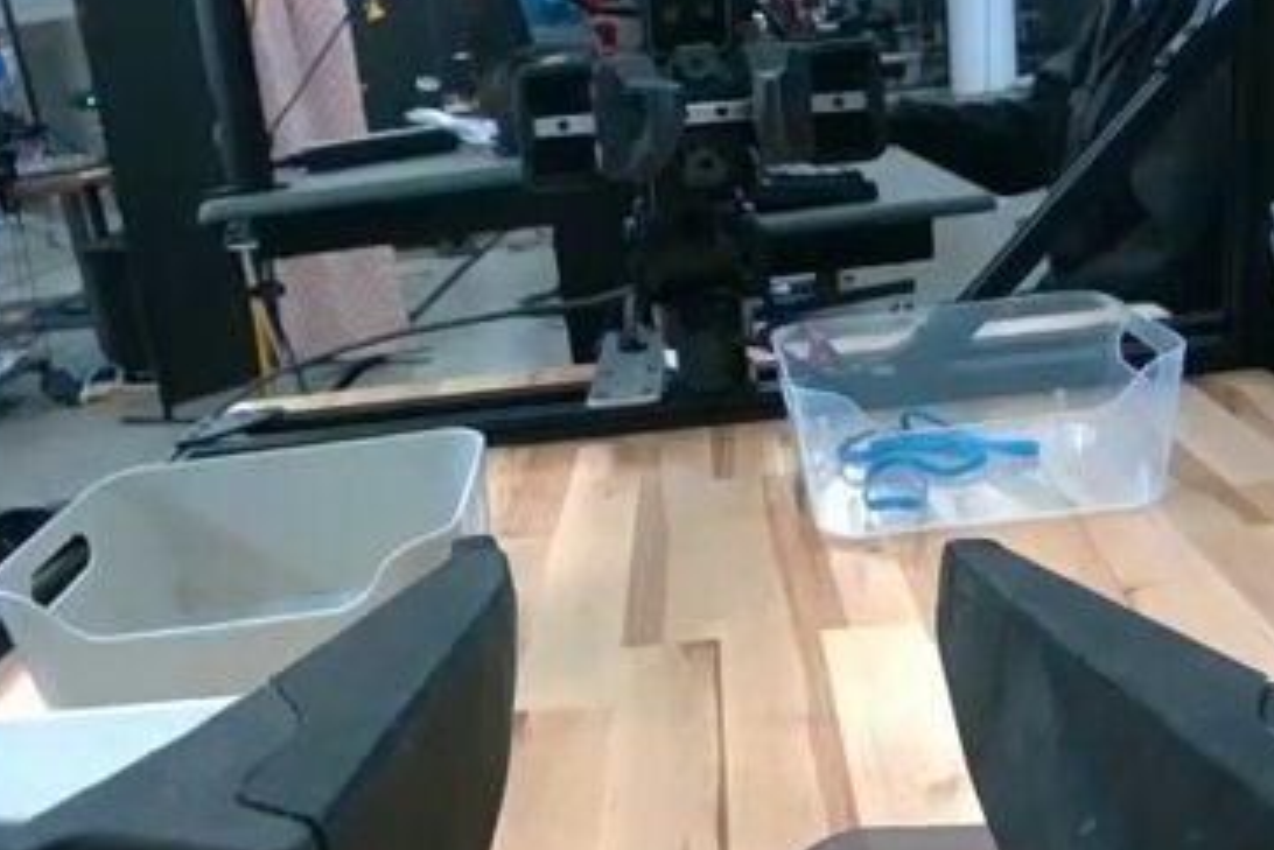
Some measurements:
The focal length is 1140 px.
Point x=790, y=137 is 19.3 centimeters above the work surface.
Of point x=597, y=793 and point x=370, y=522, point x=597, y=793 is lower.
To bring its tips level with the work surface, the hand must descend 21.2 centimeters.
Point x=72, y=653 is 5.1 centimeters above the work surface.
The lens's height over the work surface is 26.6 centimeters.
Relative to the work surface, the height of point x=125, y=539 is 5.2 centimeters.
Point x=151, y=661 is 4.2 centimeters above the work surface.
